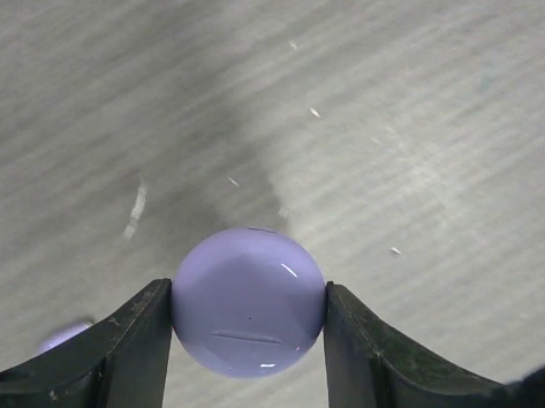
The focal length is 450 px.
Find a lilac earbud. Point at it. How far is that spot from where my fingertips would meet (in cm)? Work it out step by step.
Where the fingertips would meet: pixel (243, 291), depth ≈ 14.9 cm
Lilac earbud: pixel (248, 295), depth ≈ 12.8 cm
Forward = object depth - fingertip depth = 12.8 - 14.9 = -2.1 cm
Right of the fingertips ≈ 0.2 cm
Down from the fingertips ≈ -0.1 cm
Total distance = √(forward² + right² + down²) = √((-2.1)² + 0.2² + (-0.1)²) = 2.1 cm
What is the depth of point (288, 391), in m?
0.213
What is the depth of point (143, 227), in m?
0.185
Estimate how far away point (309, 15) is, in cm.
17.0
